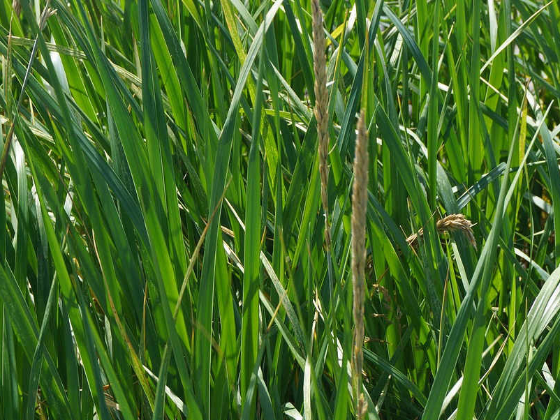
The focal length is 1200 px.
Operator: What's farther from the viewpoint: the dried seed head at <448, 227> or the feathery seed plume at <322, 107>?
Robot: the dried seed head
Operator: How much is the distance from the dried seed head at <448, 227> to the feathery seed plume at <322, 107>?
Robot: 337 millimetres
